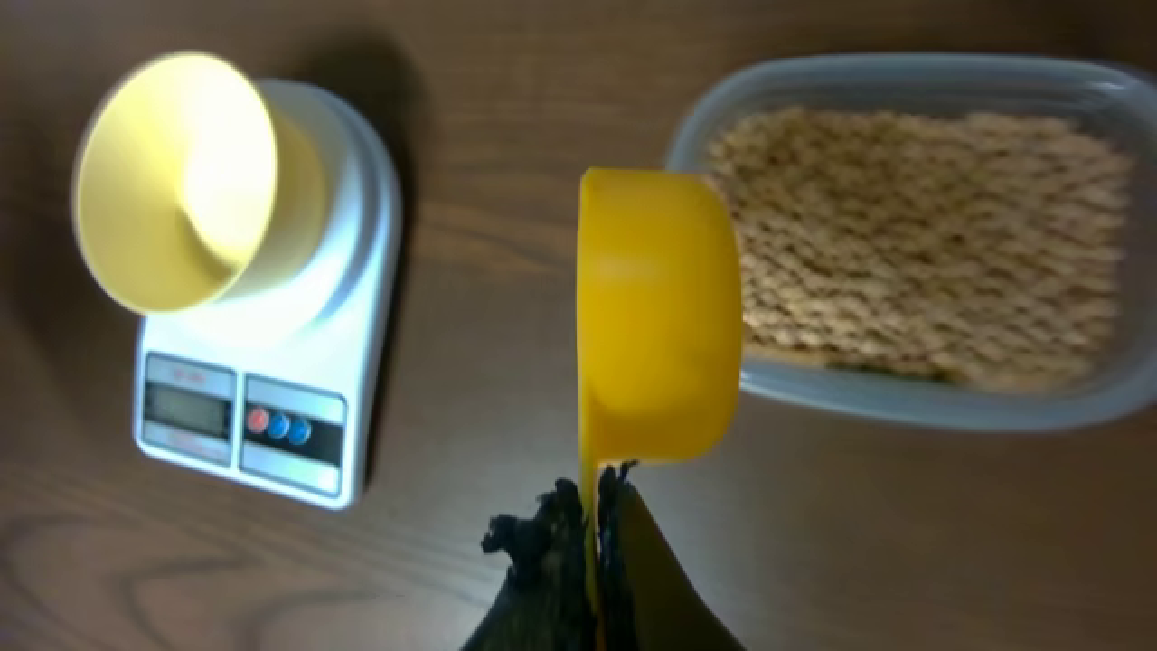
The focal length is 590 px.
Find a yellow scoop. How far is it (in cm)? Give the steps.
Pixel: (660, 317)
Edge pixels: (658, 172), (658, 460)
Apparent size = 460 - 172 = 288 px
Real size ~ 5.1 cm
Depth = focal length * real size / apparent size = 590 * 5.1 / 288 = 10.4 cm
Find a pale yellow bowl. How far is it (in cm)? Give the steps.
Pixel: (199, 178)
Edge pixels: (72, 208), (311, 148)
Apparent size = sqrt((311 - 72)**2 + (208 - 148)**2) = 246 px
Real size ~ 11.8 cm
Depth = focal length * real size / apparent size = 590 * 11.8 / 246 = 28.3 cm
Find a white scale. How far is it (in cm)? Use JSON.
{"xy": [255, 380], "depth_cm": 31.7}
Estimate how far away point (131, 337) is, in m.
0.368
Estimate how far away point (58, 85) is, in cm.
39.9
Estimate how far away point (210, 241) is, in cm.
30.0
